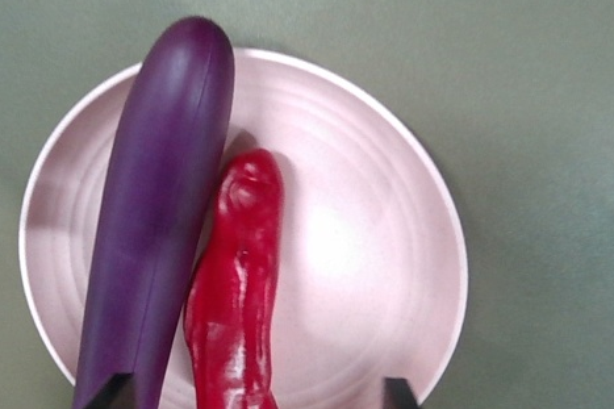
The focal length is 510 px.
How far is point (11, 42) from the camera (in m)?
0.23
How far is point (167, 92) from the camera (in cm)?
17.2
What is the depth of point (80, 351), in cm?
21.2
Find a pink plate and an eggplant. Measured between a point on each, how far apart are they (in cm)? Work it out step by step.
Pink plate: at (372, 287), depth ≈ 23.5 cm
Eggplant: at (171, 133), depth ≈ 17.6 cm
Gap in the image plane ≈ 9.9 cm
Depth gap = 23.5 - 17.6 = 5.9 cm
Distance = √(gap in the image plane² + depth gap²) = √(9.9² + 5.9²) = 11.5 cm
